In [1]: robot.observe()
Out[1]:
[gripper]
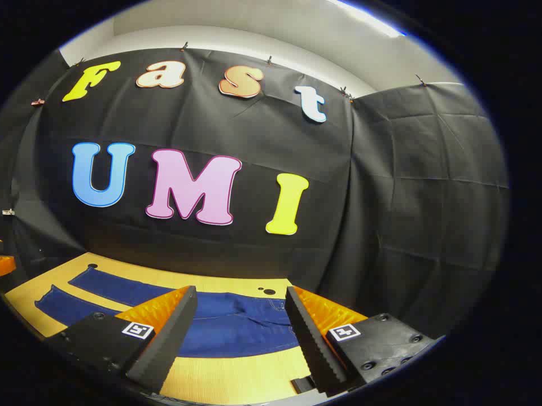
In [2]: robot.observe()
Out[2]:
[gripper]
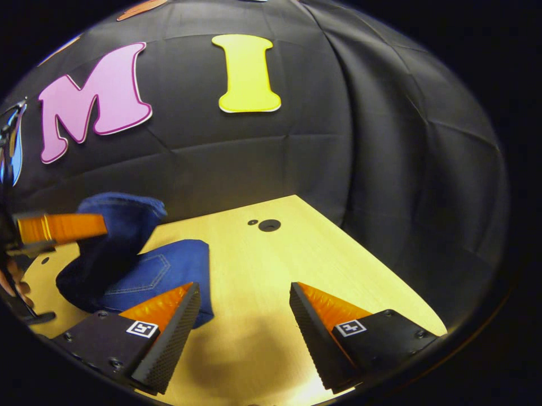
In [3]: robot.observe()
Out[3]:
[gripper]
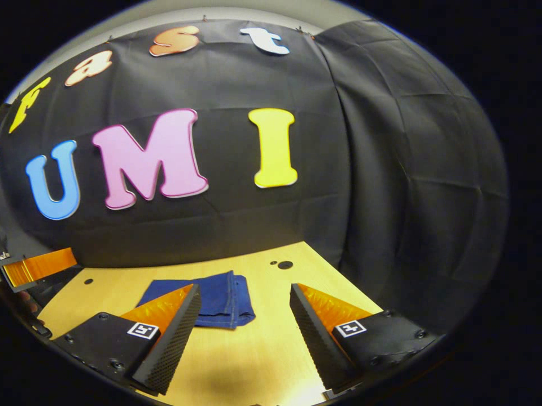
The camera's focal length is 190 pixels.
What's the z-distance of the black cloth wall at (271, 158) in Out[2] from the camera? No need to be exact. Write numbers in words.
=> Twenty inches.
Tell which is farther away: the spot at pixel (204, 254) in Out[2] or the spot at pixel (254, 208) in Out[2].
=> The spot at pixel (254, 208) in Out[2].
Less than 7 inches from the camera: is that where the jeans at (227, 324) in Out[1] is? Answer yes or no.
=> No.
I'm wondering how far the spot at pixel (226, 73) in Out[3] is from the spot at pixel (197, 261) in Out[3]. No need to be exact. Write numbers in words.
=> Thirty-four inches.
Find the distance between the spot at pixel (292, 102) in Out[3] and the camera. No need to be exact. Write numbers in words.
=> Twenty-five inches.
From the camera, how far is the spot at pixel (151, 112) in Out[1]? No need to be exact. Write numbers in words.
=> Twenty-two inches.
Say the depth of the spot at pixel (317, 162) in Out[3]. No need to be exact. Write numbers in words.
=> Twenty-eight inches.
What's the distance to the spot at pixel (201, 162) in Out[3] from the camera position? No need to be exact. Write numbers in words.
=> Twenty-one inches.
